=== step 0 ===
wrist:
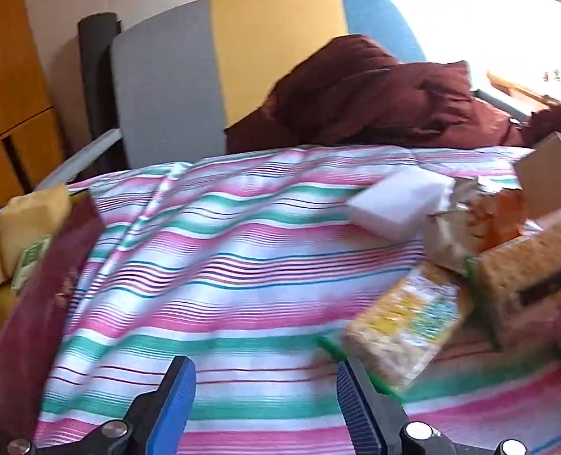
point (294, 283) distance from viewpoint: 9.2 inches.
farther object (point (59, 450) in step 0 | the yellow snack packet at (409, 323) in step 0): The yellow snack packet at (409, 323) in step 0.
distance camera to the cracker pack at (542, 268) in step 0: 6.1 inches.
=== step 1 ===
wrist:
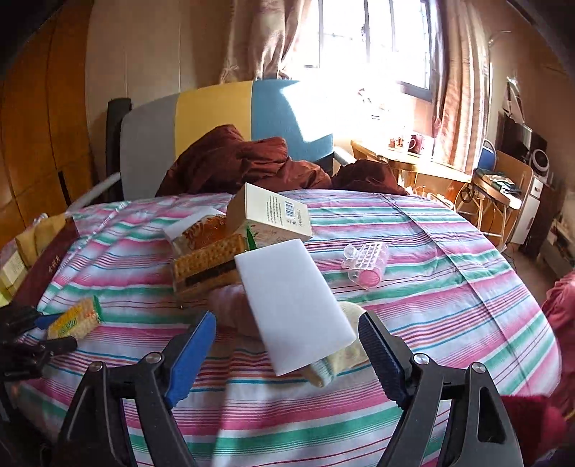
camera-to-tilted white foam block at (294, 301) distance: 5.9 inches.
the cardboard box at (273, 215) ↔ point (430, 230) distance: 12.6 inches.
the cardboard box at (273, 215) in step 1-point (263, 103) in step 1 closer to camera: The cardboard box at (273, 215) in step 1.
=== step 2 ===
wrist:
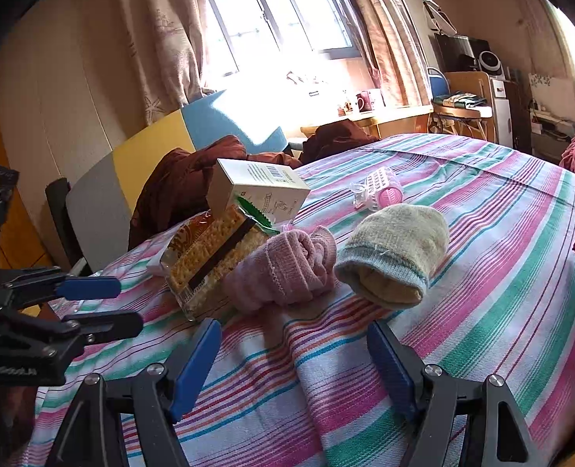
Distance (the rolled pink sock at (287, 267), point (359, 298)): 1.9 inches.
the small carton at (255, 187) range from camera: 8.5 inches.
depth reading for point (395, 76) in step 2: 46.1 inches.
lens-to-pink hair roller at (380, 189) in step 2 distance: 8.9 inches.
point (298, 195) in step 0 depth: 12.8 inches.
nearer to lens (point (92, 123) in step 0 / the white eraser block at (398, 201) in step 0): The white eraser block at (398, 201) in step 0.
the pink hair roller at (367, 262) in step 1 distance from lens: 9.8 inches.
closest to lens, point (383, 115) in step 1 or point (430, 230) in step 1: Point (430, 230) in step 1.
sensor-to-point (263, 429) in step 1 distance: 4.8 inches.
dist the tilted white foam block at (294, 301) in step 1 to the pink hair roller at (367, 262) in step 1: 5.3 inches.
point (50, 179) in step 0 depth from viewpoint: 28.3 inches.
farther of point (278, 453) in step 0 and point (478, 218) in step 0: Point (478, 218) in step 0.
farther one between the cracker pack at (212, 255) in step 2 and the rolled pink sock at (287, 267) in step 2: The cracker pack.
